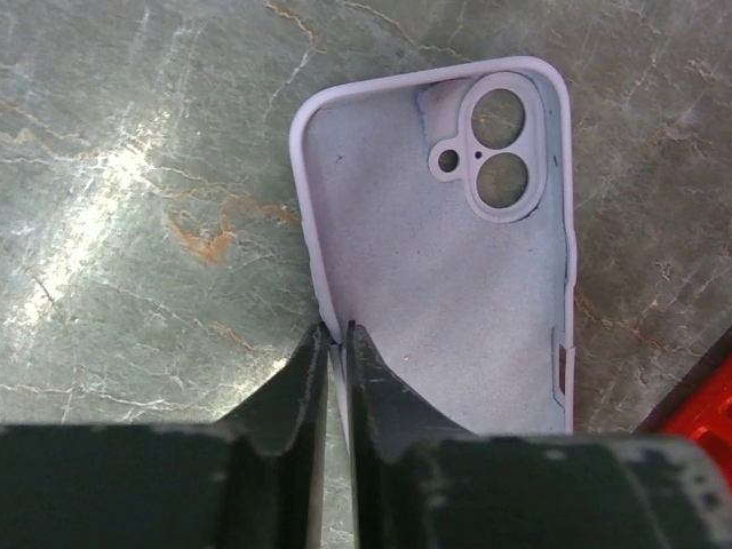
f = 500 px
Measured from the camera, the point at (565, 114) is 5.7 in away.
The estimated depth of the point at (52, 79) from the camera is 4.7 in.
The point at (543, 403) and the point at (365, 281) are 3.2 in apart.
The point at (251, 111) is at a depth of 5.1 in.
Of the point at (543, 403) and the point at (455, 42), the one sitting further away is the point at (543, 403).
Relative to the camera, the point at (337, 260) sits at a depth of 5.8 in.
